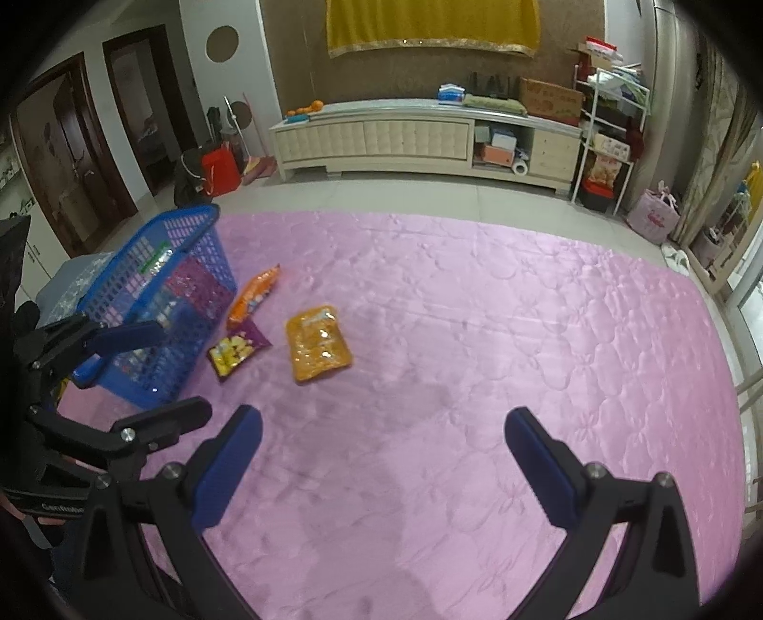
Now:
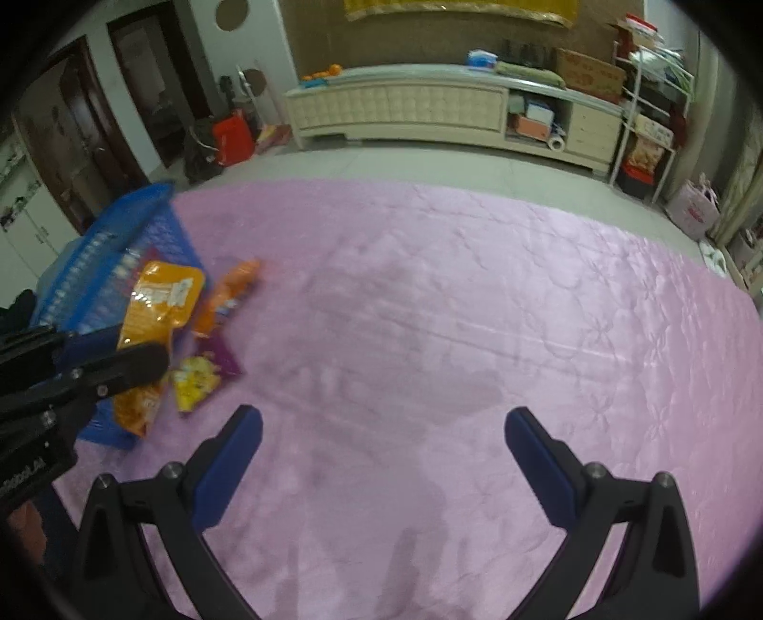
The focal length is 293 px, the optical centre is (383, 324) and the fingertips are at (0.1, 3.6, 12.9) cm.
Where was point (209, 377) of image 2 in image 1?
[243, 348]
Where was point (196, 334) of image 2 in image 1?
[232, 319]
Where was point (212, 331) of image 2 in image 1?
[244, 318]
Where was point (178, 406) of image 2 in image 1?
[218, 372]
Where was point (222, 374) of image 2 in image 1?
[255, 345]
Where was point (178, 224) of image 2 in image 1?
[217, 239]
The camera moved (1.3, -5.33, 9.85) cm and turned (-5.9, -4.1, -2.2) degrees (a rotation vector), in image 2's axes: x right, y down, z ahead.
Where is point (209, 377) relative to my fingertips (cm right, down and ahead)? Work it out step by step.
Match in image 1: (243, 348)
Lens distortion: too large to triangulate
Depth ≈ 21.1 cm
Right of the camera ≈ -14.5 cm
Down from the camera ≈ 4.4 cm
Offset = (right, down, depth) - fingertips = (-14.5, 4.4, 21.1) - (0.1, 3.6, 12.9) = (-14.6, 0.8, 8.2) cm
Between the fingers? no
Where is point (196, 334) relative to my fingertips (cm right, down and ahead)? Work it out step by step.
Match in image 1: (232, 319)
Lens distortion: too large to triangulate
Depth ≈ 22.4 cm
Right of the camera ≈ -16.8 cm
Down from the camera ≈ 0.9 cm
Offset = (right, down, depth) - fingertips = (-16.8, 0.9, 22.4) - (0.1, 3.6, 12.9) = (-16.9, -2.7, 9.5) cm
Between the fingers? no
